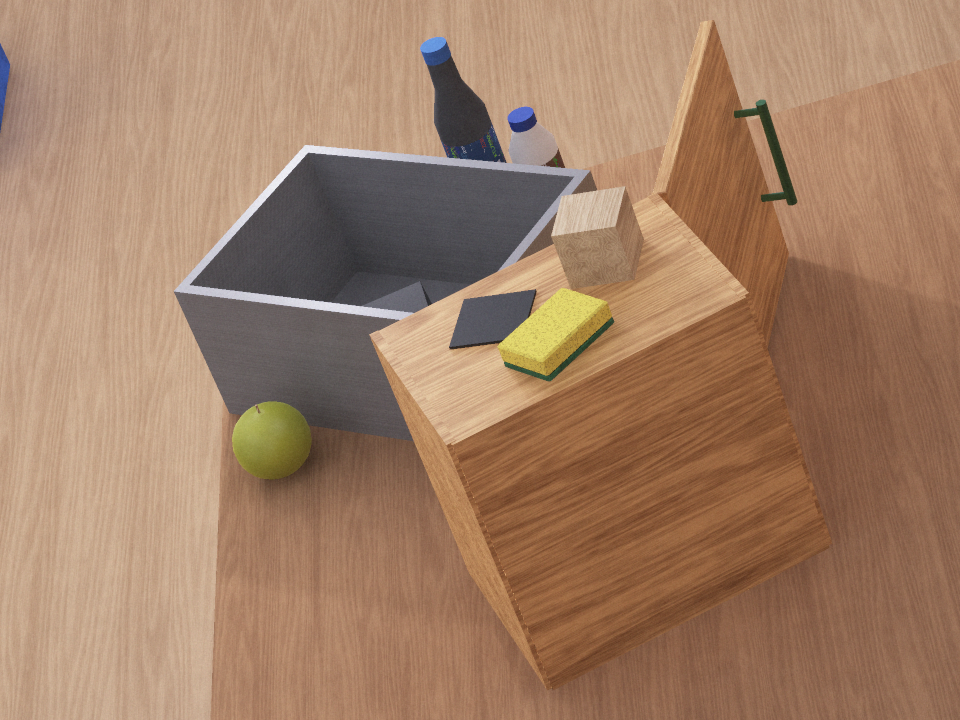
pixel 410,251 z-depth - 3.68m
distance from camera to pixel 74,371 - 4.96m
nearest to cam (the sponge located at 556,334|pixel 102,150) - the sponge located at 556,334
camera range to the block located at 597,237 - 3.02m
